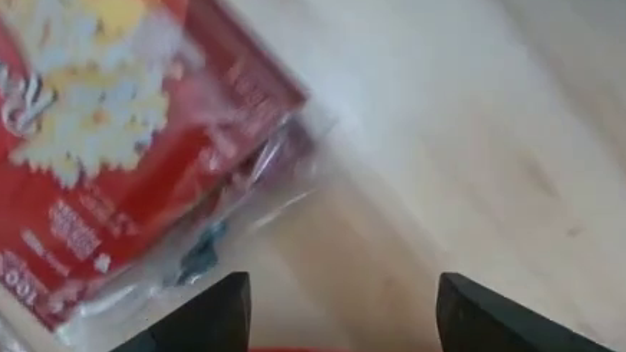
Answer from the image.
(1) Is the red butter popcorn bag at (62,96) inside 20 centimetres of the manipulator's finger tips?
Solution: yes
